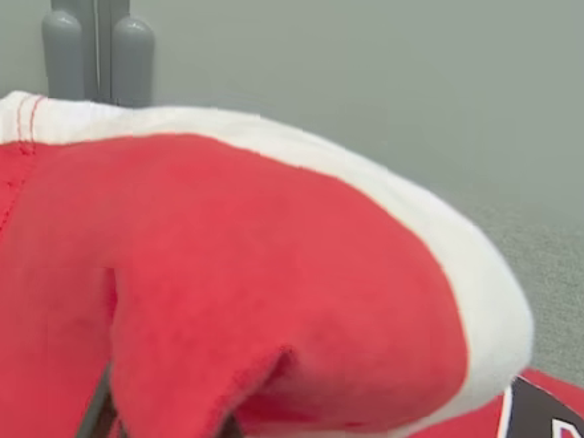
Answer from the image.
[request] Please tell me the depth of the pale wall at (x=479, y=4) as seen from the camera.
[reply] Roughly 58.6cm
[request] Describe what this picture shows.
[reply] A close-up of a bunched red cloth item with a white border in front of a plain grey background, with two grey rounded fittings at the top left.
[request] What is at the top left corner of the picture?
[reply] Two grey, rounded fittings side by side
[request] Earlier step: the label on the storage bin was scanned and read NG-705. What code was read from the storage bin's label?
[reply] NG-705
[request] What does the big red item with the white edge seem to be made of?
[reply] It seems to be made of soft fabric.
